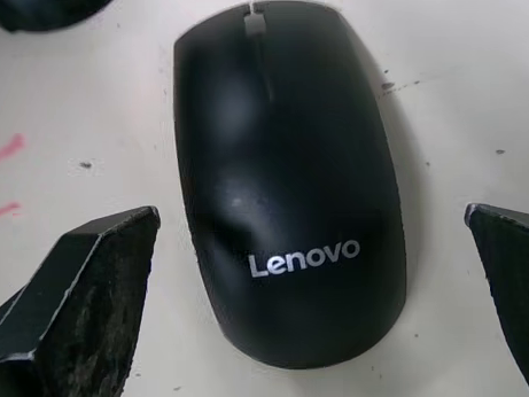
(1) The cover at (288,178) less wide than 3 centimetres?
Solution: nope
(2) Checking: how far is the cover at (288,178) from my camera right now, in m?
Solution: 0.117 metres
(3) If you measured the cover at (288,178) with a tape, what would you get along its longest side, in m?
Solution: 0.116 metres
